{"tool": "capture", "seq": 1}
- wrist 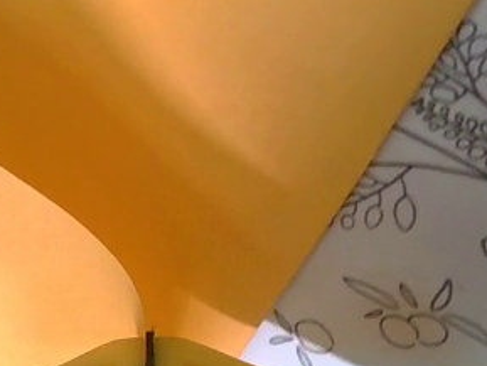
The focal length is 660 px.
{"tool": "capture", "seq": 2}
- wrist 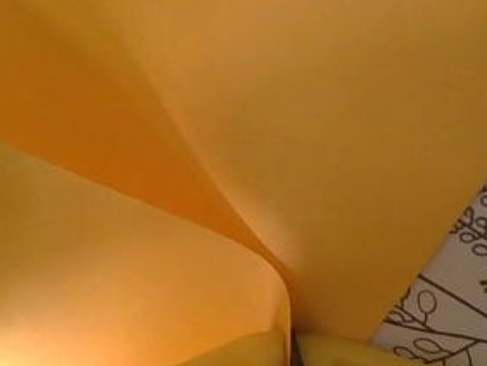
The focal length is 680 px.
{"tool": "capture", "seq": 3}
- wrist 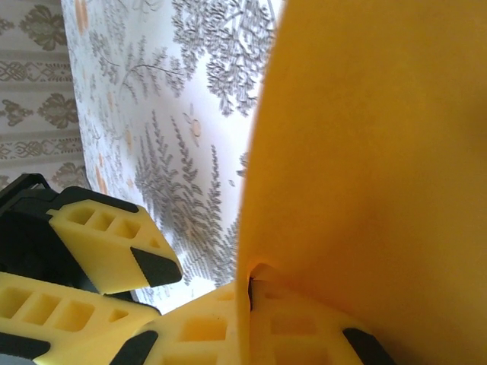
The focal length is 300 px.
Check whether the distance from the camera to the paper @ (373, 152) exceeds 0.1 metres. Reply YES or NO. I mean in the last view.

NO

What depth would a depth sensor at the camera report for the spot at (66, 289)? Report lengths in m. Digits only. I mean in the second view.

0.11

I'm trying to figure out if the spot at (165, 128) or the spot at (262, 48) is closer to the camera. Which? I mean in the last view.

spot at (262, 48)

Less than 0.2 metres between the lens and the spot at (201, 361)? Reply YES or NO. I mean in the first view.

YES

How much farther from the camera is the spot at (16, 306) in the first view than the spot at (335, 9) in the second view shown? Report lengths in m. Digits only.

0.04

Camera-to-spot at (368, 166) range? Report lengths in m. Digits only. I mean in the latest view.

0.06

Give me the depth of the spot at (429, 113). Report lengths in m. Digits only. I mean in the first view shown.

0.08

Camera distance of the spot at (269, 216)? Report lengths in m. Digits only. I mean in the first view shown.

0.10

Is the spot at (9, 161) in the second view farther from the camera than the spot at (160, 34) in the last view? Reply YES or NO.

NO

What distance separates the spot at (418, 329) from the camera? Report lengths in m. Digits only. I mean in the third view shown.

0.06

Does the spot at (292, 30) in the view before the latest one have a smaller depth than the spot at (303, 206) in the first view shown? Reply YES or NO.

YES

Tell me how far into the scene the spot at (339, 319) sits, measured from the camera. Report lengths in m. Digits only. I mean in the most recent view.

0.07

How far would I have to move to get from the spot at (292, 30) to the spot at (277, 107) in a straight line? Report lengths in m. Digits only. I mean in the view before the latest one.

0.01

